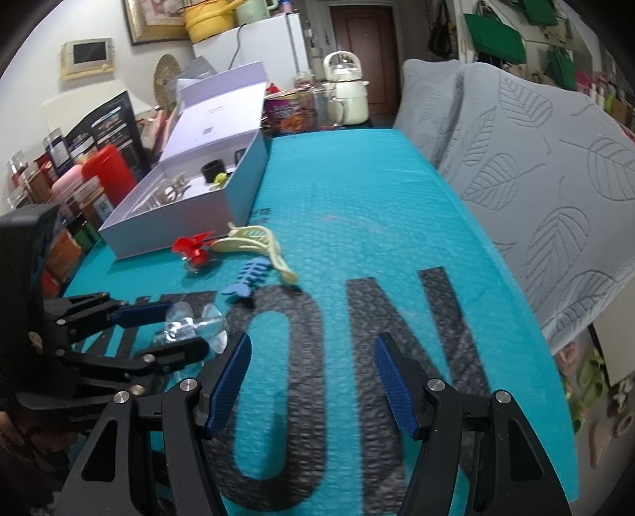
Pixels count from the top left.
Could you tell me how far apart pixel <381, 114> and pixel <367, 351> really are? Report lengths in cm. Around 404.3 centimeters.
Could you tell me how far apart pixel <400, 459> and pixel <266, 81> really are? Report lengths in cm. Around 66.5 centimeters.
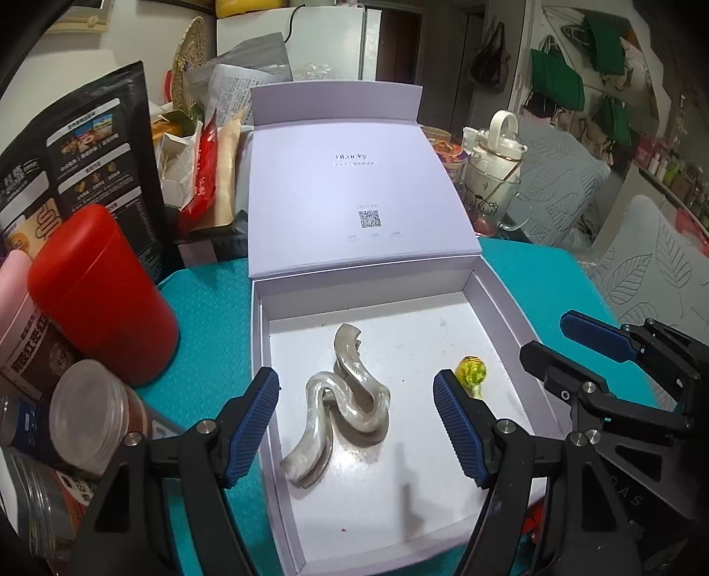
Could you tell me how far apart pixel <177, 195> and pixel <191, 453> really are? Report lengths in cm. Around 28.1 centimeters.
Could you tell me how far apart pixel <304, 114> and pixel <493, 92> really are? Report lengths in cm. Around 201.0 centimeters.
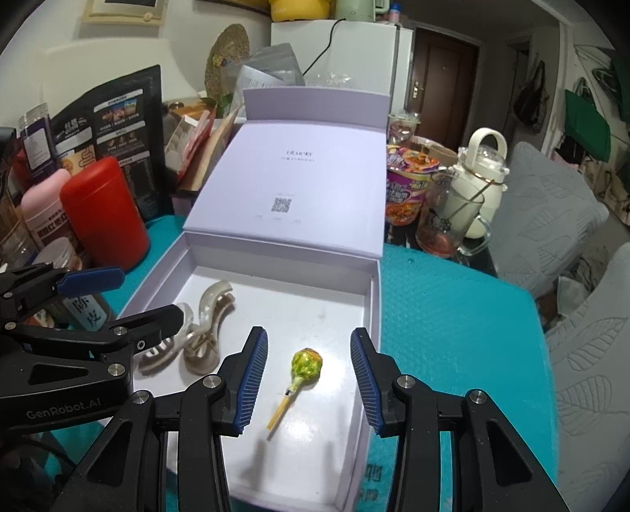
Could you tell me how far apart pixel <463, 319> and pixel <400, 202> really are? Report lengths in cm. Around 20.1 centimeters.
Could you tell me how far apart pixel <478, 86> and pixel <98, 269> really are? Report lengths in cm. Around 384.1 centimeters.
